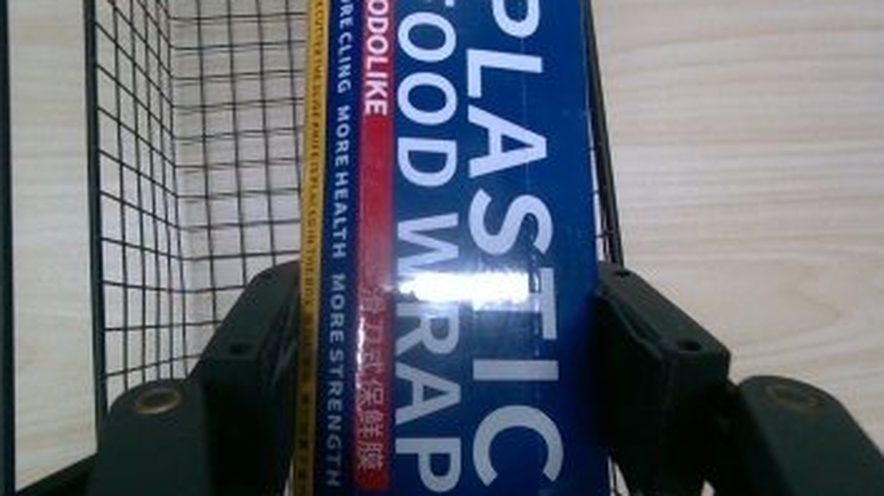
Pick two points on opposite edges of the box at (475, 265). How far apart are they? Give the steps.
Actual span ≈ 4.2 cm
Opposite edges: (301, 265), (594, 265)
Apparent span = 594 − 301 = 293 px
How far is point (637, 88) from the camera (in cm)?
24.1
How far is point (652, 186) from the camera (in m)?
0.238
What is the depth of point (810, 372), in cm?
23.5
